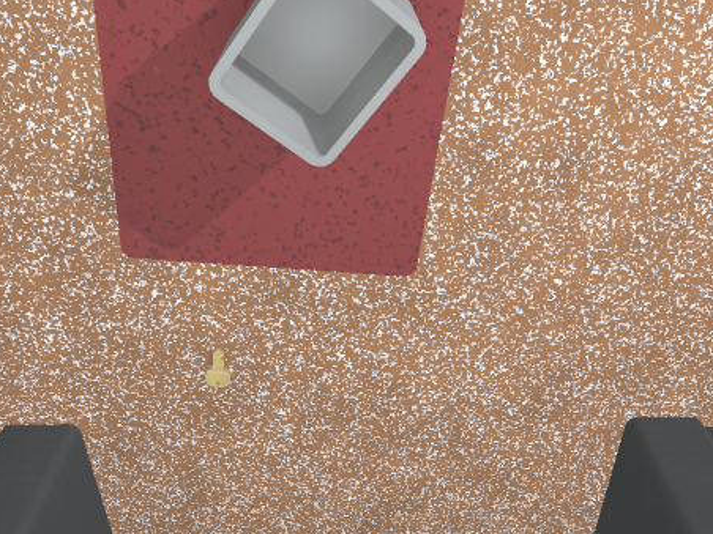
* **viewer distance to the key near [218, 370]:** 55 centimeters
* **nearer the camera, the bin near [317, 57] or the spot at pixel [240, 341]:** The bin near [317, 57]
* **3D distance between the spot at pixel [503, 136] and the spot at pixel [696, 341]:** 26 centimeters
* **measured distance the key near [218, 370] to the bin near [317, 57]:** 27 centimeters
* **estimated 3D distance, the spot at pixel [199, 46] to the spot at pixel [530, 207]:** 25 centimeters
* **viewer distance to the spot at pixel [530, 207]:** 48 centimeters
* **the spot at pixel [240, 341] to the spot at pixel [117, 77] straight line:** 22 centimeters
